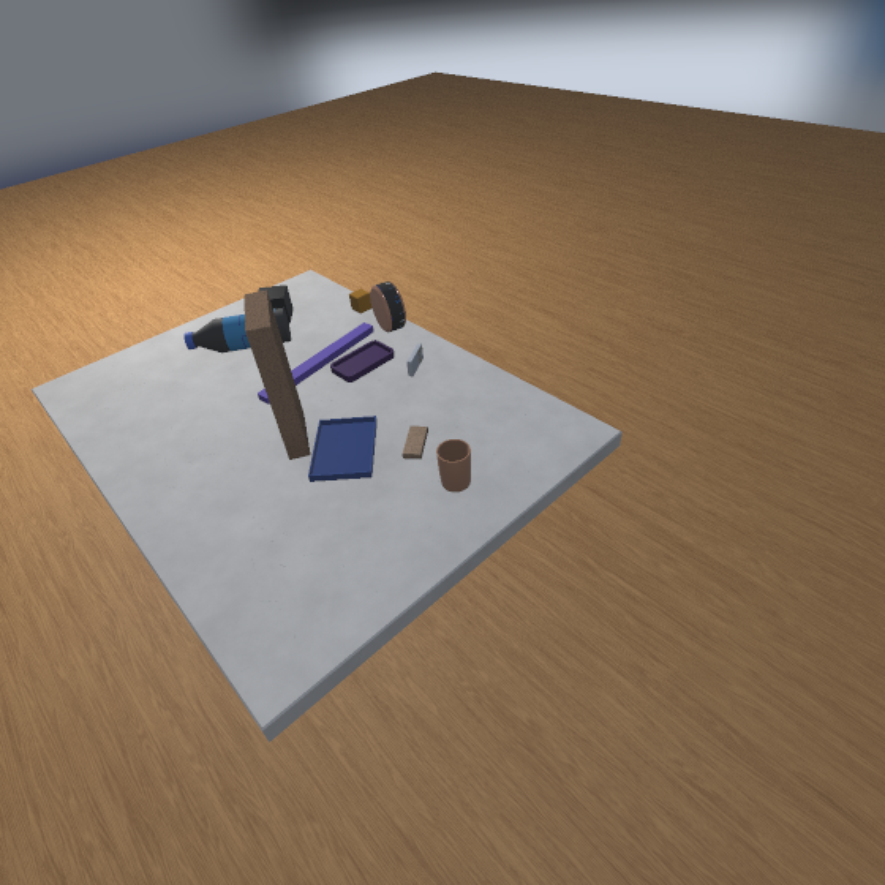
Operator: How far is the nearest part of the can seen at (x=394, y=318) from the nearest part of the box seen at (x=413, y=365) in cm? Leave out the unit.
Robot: 8
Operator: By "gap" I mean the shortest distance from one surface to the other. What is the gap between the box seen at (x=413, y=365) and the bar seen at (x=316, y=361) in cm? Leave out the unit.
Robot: 12
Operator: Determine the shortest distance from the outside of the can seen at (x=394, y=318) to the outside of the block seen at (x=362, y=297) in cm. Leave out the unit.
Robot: 4
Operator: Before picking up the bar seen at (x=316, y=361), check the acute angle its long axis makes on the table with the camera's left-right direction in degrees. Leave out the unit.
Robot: 53
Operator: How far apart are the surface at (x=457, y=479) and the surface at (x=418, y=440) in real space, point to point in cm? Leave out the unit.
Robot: 11
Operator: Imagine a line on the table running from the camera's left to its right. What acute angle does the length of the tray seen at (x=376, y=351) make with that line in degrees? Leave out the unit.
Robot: 45
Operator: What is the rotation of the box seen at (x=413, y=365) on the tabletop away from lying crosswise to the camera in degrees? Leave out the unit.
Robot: 73
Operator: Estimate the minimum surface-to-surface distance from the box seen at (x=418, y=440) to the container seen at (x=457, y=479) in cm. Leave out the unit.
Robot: 4
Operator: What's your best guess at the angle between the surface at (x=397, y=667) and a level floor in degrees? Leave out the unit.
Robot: 0
